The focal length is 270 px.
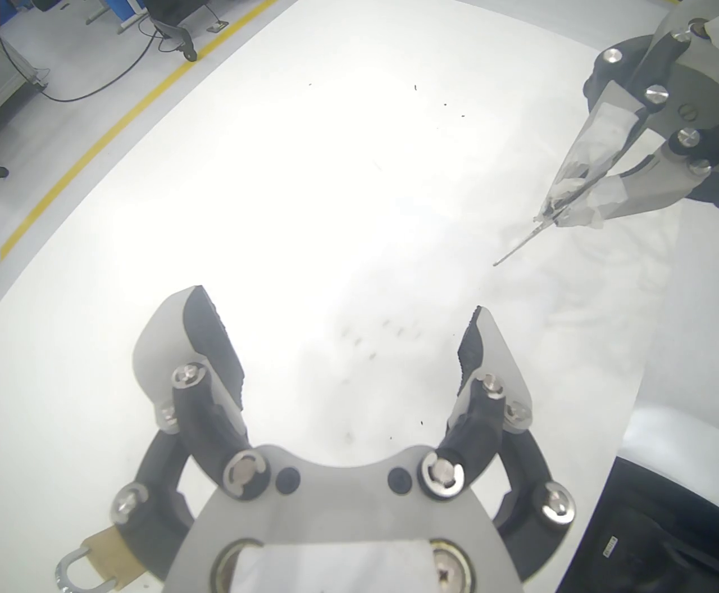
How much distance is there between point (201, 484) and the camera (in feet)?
0.681

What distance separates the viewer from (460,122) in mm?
295

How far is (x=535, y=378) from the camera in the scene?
0.210 metres

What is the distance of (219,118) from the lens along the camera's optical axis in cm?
33.3

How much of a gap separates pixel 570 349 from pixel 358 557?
0.246 m

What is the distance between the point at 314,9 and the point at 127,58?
7.531ft

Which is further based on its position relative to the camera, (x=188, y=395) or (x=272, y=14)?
(x=272, y=14)

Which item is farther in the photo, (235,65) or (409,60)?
(235,65)

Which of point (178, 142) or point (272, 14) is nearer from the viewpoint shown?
point (178, 142)

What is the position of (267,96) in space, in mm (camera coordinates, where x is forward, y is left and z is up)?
(337, 106, 259)

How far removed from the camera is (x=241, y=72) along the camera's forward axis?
35.8cm

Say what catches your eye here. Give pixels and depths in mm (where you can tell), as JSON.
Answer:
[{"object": "key", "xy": [518, 247]}, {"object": "lock", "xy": [96, 556], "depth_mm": 169}]

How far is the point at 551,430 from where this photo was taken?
0.198 meters

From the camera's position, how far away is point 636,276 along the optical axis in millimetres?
227

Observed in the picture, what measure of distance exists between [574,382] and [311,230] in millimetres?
265

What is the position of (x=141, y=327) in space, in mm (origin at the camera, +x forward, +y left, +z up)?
(254, 202, -31)

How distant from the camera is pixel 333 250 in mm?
260

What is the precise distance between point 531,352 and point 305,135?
323 millimetres
